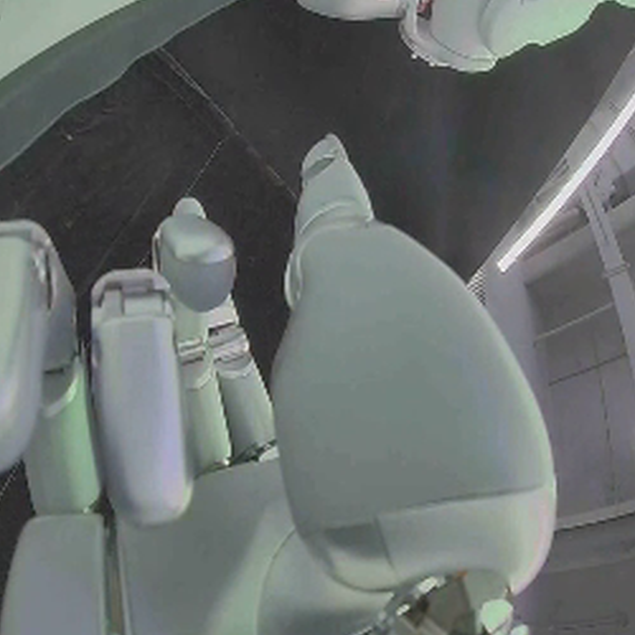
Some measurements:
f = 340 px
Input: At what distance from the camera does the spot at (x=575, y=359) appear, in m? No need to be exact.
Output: Roughly 2.40 m from the viewpoint.
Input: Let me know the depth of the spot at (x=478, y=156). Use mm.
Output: 1082 mm, roughly.
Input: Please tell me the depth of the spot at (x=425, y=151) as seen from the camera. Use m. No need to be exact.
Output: The camera is 1.09 m from the spot at (x=425, y=151).
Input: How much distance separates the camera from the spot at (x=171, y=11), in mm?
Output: I'd say 289 mm.
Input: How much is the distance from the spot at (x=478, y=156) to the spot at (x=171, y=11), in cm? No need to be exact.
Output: I'd say 110 cm.
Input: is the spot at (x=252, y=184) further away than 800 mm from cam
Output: Yes
